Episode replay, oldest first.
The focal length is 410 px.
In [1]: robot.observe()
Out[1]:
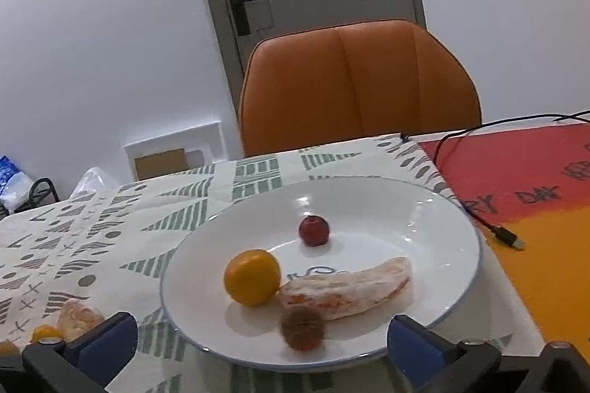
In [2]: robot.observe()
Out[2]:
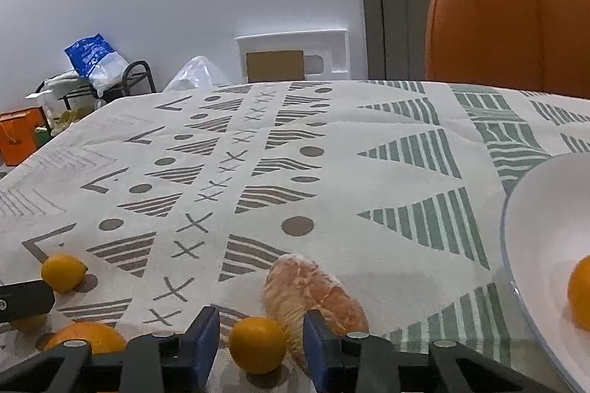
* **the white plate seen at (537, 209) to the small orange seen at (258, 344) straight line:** 15.9cm
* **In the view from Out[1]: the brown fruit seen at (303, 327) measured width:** 2.6cm
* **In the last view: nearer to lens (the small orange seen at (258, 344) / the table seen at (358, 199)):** The small orange
